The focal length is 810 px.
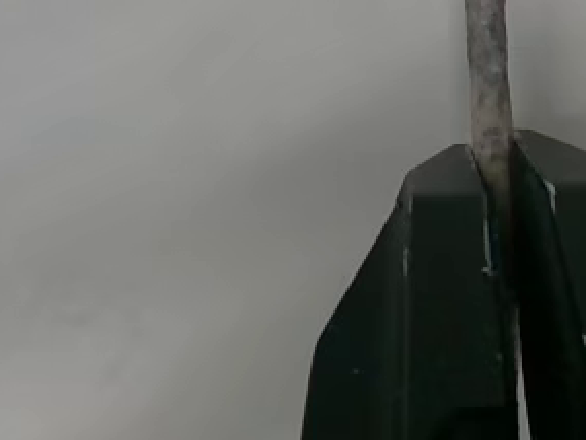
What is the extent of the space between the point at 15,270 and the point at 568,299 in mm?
82

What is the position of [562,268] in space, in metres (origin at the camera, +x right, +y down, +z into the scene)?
(0.023, 0.004, 0.068)

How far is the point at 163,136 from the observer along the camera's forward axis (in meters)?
0.116

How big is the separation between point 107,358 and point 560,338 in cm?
7.1

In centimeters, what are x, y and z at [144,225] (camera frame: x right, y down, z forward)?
(-2.0, 0.0, 11.8)

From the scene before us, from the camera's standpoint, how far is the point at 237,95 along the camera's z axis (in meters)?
0.112

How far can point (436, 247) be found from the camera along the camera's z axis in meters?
0.069

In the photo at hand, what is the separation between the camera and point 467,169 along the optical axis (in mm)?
81

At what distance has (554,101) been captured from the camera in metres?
0.102

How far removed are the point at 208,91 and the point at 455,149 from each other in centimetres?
4.0

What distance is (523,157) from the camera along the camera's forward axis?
0.082m

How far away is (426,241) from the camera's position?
0.229 feet

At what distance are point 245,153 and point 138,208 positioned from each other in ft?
0.056

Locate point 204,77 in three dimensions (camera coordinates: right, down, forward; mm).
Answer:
(-12, -20, 113)

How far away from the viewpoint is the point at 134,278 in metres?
0.119

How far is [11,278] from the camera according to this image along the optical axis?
0.398 ft
